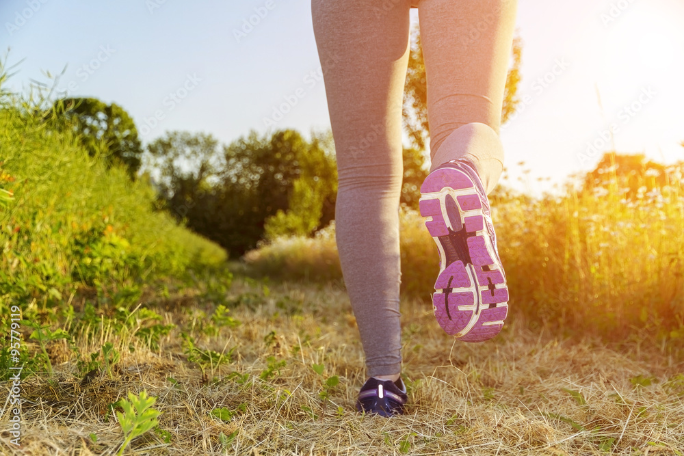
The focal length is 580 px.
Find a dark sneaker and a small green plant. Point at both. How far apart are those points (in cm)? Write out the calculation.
Dark sneaker: pixel (464, 253), depth: about 87.1 cm
Small green plant: pixel (204, 355), depth: about 115.3 cm
Gap across the image: about 50.1 cm
Depth gap = 115.3 - 87.1 = 28.2 cm
Distance = sqrt(gap across the image^2 + depth gap^2) = sqrt(50.1^2 + 28.2^2) = 57.5 cm
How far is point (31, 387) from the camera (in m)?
0.978
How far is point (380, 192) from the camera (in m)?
1.084
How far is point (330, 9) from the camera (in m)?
1.049
